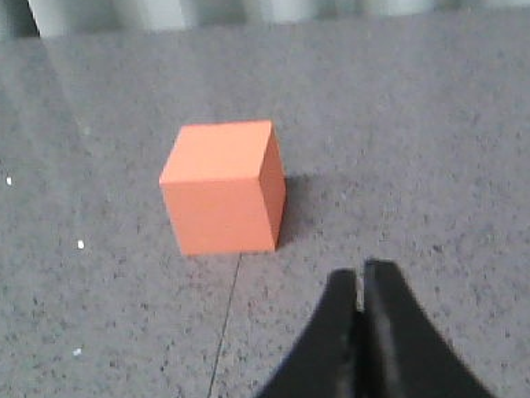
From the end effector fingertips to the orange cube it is 29 cm.
